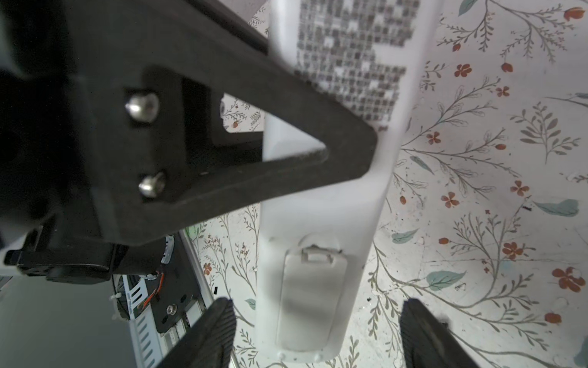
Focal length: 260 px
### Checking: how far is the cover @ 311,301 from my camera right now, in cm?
Roughly 11.6 centimeters.

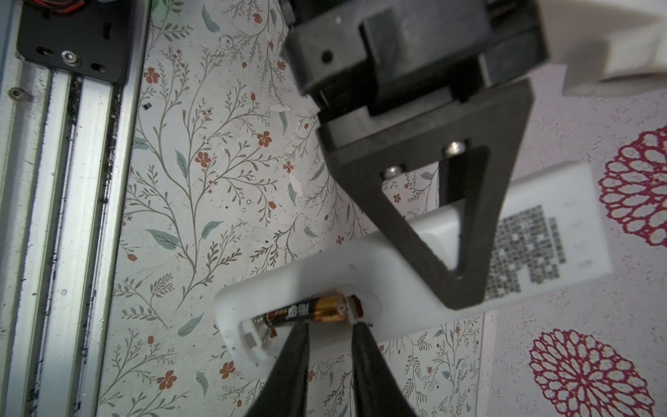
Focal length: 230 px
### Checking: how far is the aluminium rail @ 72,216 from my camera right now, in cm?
Roughly 22.3 centimeters.

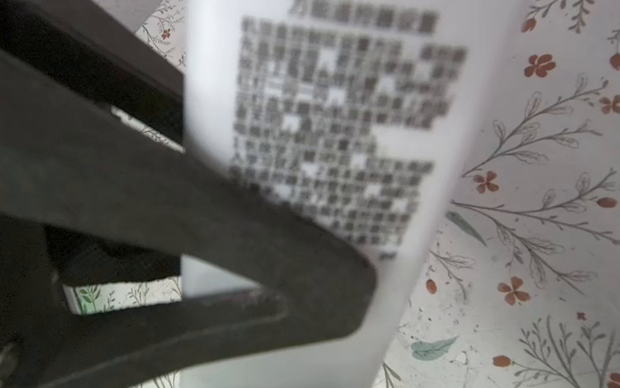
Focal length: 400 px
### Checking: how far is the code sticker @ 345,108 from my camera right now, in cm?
Roughly 6.0 centimeters.

